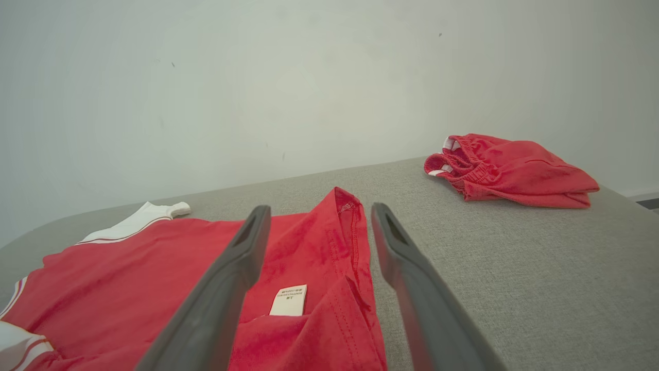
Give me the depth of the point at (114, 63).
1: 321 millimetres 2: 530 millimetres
2
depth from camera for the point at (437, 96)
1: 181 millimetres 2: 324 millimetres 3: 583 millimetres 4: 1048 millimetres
3
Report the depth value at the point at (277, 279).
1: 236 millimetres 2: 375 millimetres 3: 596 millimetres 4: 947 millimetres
1
